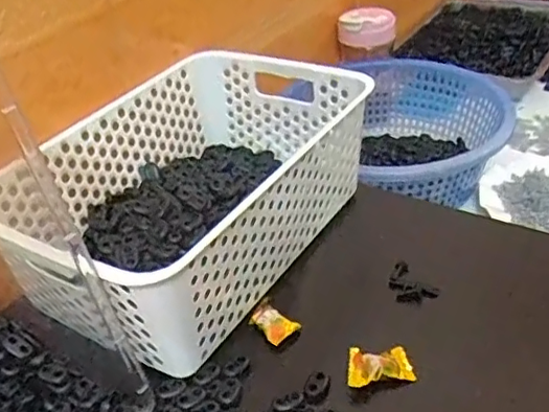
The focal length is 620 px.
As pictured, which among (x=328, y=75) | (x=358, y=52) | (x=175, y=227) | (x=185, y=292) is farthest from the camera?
(x=358, y=52)

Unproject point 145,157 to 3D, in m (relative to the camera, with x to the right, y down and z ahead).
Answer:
(-0.125, -0.047, 0.604)

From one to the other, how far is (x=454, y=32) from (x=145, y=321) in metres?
0.818

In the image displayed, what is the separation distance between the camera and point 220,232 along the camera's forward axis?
403 millimetres

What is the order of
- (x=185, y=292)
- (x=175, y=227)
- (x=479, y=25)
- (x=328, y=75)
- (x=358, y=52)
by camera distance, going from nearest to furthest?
(x=185, y=292) → (x=175, y=227) → (x=328, y=75) → (x=358, y=52) → (x=479, y=25)

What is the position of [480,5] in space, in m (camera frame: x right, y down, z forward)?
(0.377, -0.366, 1.146)

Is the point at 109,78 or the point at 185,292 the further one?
the point at 109,78

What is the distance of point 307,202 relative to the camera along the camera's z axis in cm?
51.1

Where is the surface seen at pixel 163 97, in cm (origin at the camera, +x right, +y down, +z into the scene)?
(-10.9, -10.7, 61.4)

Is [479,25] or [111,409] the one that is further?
[479,25]

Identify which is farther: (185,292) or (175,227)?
(175,227)

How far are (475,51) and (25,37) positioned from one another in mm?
705

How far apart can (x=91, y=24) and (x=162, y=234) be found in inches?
7.76

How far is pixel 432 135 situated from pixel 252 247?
483 millimetres

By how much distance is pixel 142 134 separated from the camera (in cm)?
59.8

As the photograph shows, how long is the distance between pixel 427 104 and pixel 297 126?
0.965 ft

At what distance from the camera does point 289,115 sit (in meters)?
0.626

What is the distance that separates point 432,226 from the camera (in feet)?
1.864

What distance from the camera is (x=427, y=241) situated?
1.874ft

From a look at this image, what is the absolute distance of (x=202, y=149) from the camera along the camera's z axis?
0.668 meters

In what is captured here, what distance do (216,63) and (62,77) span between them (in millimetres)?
171

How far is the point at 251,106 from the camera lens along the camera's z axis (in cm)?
64.6

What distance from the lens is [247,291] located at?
18.35 inches
